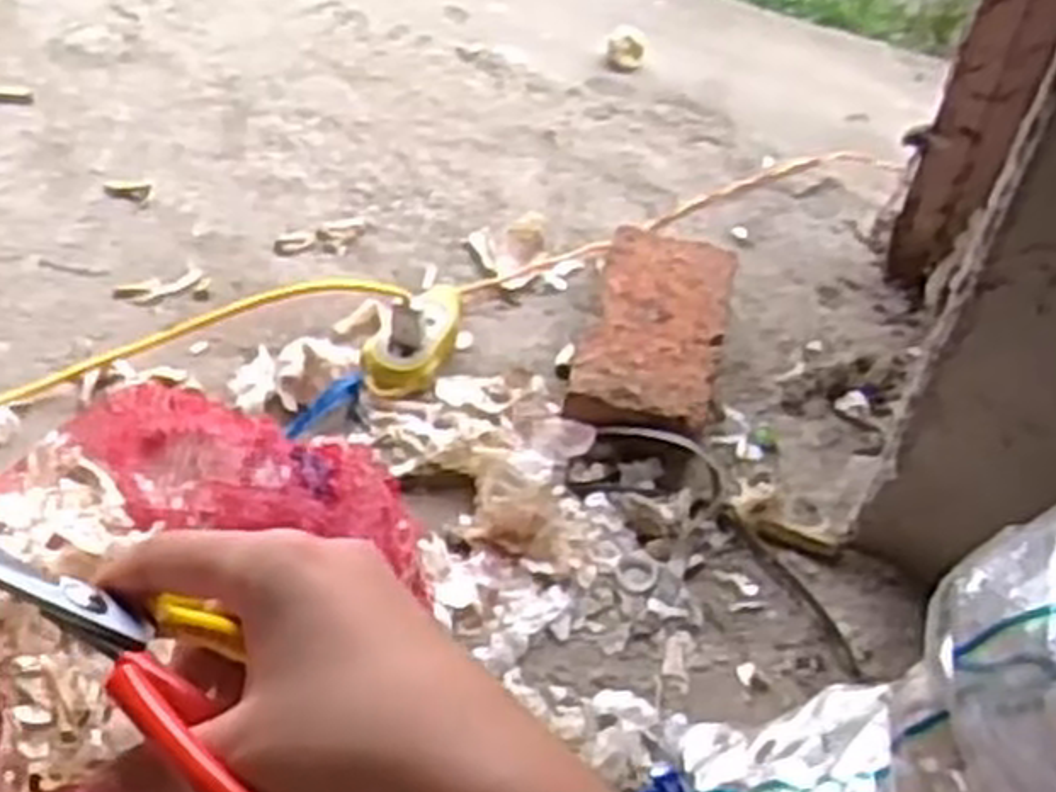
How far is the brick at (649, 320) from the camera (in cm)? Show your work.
Edges: (658, 231), (627, 426)
Real size: about 16.3 cm
Apparent size = sqrt((658 - 627)^2 + (426 - 231)^2) = 197 px
Focal length: about 1340 px
Depth = focal length * real size / apparent size = 1340 * 16.3 / 197 = 110.9 cm
